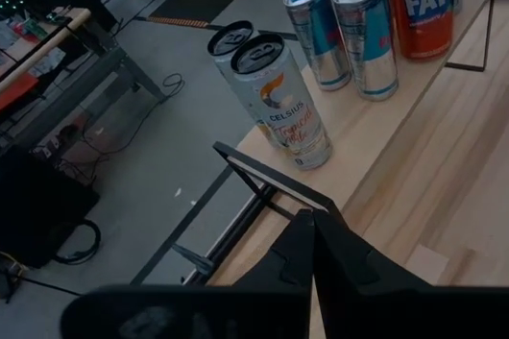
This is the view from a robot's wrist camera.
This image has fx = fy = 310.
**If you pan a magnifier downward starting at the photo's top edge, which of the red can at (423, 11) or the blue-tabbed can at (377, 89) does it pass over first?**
The red can

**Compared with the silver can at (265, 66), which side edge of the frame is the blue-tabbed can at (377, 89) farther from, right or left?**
Left

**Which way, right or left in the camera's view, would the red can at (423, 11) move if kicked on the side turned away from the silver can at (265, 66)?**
Left

